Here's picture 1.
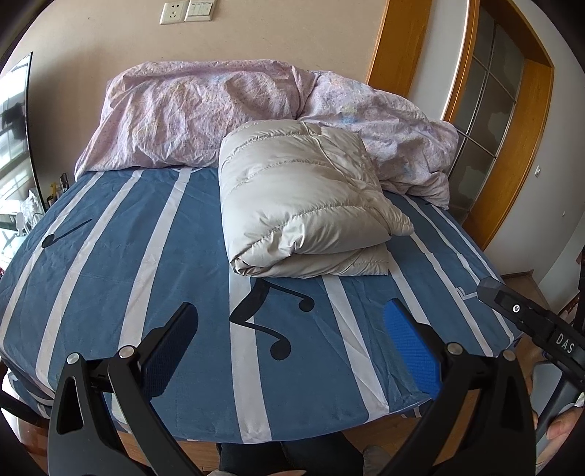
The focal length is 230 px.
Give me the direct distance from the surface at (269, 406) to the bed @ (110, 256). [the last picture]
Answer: It comes to 29.8 cm.
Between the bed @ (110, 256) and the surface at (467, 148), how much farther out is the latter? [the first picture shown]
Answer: It's 79.9 cm farther away.
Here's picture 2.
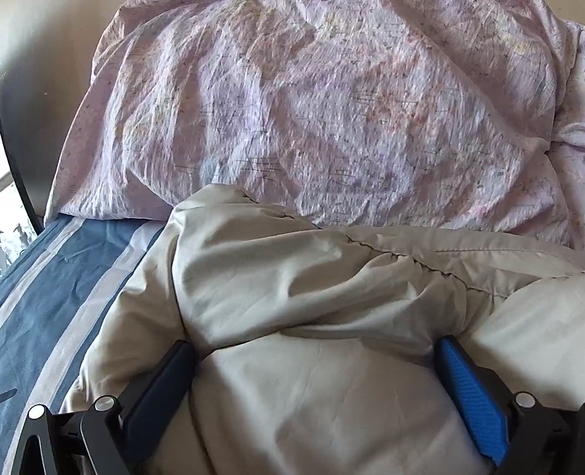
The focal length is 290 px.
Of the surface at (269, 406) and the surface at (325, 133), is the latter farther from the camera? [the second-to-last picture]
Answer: Yes
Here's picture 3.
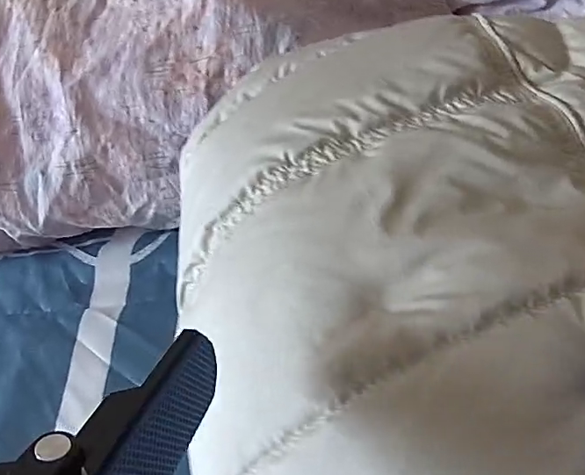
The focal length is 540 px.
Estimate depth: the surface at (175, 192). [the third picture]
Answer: The depth is 35.9 cm.
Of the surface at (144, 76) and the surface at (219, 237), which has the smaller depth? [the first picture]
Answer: That's the surface at (219, 237).
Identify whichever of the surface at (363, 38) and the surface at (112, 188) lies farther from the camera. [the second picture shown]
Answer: the surface at (112, 188)
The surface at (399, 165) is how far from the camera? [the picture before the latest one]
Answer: It's about 18.0 cm away.
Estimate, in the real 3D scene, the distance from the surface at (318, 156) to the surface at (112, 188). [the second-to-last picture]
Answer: Somewhere around 20.0 cm.
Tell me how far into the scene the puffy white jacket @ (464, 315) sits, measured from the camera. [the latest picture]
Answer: Close to 13.2 cm.
